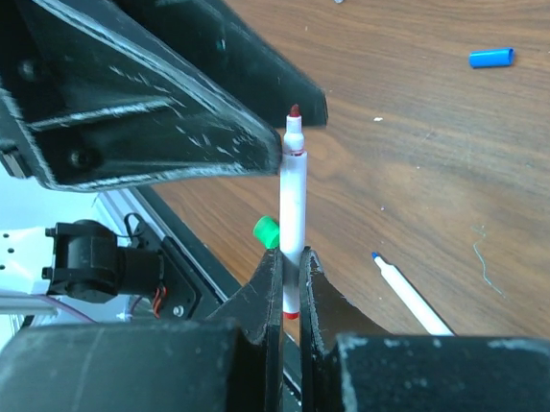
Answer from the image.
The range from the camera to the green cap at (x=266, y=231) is 40.4 cm.
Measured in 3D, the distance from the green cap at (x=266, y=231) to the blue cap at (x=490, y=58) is 25.7 cm.
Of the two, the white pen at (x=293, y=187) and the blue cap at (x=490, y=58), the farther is the blue cap.
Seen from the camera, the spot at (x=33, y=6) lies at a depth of 11.2 cm.
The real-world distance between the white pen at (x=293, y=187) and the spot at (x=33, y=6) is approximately 9.1 cm.
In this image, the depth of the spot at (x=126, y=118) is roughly 12.5 cm.
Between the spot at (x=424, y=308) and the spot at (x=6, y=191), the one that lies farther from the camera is the spot at (x=6, y=191).
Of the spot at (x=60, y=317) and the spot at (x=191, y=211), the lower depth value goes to the spot at (x=191, y=211).
